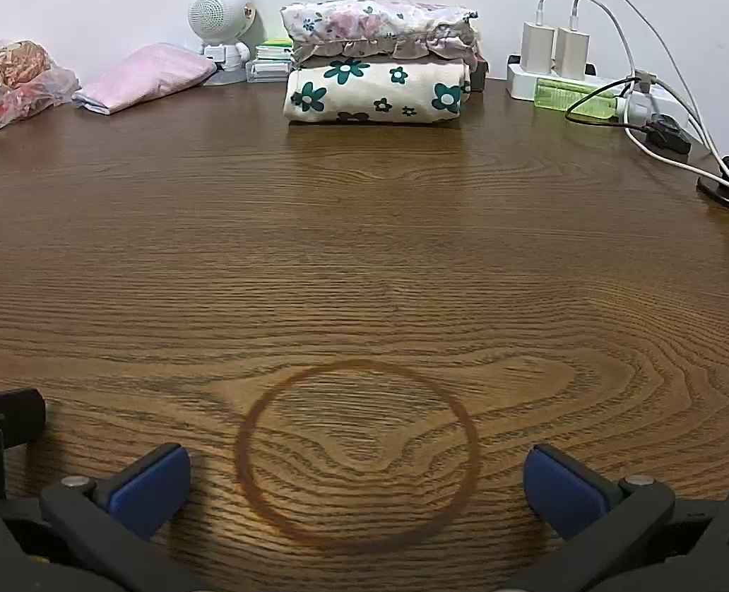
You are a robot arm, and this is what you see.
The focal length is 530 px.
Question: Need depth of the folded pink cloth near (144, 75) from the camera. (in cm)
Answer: About 54.3 centimeters

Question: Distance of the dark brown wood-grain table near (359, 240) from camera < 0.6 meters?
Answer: Yep

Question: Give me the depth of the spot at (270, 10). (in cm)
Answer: About 59.9 centimeters

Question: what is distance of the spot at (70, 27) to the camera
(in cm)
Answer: About 61.4 centimeters

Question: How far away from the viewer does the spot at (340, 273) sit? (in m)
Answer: About 0.242 meters

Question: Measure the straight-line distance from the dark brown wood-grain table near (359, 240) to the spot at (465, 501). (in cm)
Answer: About 15.4 centimeters

